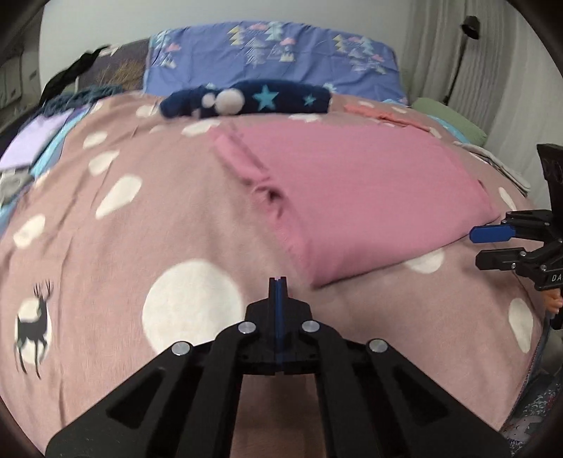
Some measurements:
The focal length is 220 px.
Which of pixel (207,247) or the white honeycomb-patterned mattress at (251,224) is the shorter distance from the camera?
I can't answer that: there isn't a white honeycomb-patterned mattress in the photo.
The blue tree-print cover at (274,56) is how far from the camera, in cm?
83.6 cm
